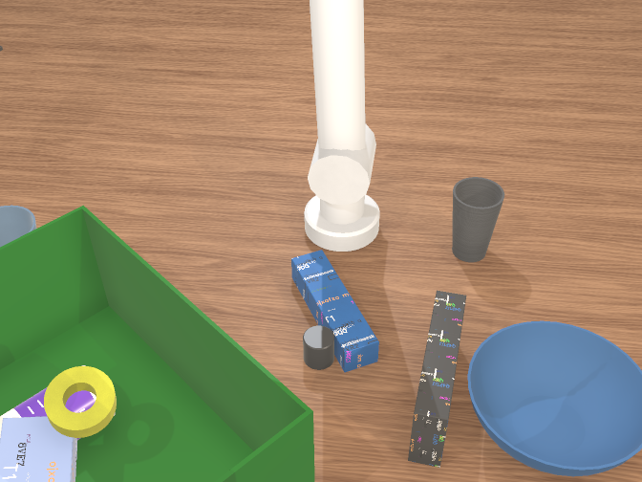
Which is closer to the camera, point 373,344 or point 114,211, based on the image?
point 373,344

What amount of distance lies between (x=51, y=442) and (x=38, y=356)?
236 mm

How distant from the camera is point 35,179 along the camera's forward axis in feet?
4.011

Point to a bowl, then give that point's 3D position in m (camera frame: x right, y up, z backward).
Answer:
(561, 398), at (0.277, -0.181, -0.898)

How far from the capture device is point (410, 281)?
3.434 ft

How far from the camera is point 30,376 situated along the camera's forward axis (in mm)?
926

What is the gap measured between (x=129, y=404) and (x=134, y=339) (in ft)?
0.329

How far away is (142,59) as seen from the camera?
150.6 centimetres

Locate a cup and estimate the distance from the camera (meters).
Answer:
(474, 219), 1.012 meters

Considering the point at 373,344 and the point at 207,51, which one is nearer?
the point at 373,344

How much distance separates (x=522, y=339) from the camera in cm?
90.6

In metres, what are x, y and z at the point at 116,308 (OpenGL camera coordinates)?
(-0.266, -0.087, -0.992)

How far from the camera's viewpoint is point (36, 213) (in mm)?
1159

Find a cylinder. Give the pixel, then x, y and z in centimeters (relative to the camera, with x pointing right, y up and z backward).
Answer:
(318, 347), at (-0.3, -12.6, -91.0)

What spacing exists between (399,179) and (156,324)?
48.9 centimetres

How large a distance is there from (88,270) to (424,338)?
42.9cm

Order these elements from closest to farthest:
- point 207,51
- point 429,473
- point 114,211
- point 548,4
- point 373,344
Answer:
point 429,473 < point 373,344 < point 114,211 < point 207,51 < point 548,4

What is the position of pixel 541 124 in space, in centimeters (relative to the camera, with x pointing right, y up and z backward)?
(37.4, 19.7, -132.4)

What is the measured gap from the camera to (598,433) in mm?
860

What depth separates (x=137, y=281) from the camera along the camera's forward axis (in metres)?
0.874
